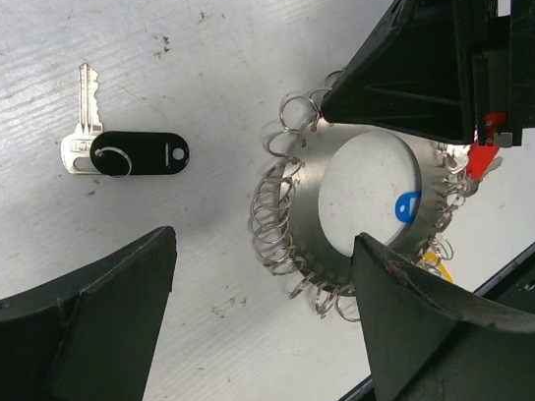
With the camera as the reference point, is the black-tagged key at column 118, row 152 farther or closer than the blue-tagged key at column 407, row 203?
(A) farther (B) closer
B
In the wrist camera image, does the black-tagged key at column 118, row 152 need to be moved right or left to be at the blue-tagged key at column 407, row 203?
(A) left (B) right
B
